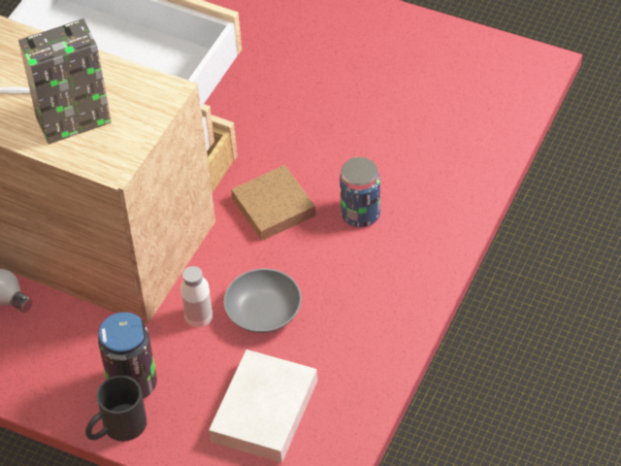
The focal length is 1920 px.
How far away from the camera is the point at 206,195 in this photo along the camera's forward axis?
3084 mm

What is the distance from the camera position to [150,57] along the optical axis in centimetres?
307.7

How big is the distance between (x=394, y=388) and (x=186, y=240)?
417 millimetres

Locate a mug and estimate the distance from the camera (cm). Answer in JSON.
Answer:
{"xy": [119, 410], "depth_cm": 293.6}

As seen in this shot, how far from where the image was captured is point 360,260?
121.99 inches

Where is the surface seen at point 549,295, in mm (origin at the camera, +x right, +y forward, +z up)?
(471, 3788, -123)

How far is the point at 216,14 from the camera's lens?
118.99 inches

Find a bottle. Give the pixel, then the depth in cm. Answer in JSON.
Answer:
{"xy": [196, 297], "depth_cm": 296.9}

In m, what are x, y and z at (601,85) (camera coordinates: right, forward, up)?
(0.624, 4.124, 0.315)

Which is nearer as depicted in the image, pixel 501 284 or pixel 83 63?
pixel 83 63

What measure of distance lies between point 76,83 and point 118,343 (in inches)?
15.41

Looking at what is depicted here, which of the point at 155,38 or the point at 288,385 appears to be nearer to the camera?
the point at 288,385

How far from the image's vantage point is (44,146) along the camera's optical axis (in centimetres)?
283.4

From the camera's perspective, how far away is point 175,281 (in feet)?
10.12

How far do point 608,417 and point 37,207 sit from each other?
1.25 metres

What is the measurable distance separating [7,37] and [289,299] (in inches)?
23.68

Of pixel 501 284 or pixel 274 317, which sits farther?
pixel 501 284

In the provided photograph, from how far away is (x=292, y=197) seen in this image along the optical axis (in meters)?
3.15

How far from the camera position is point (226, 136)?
10.359 feet
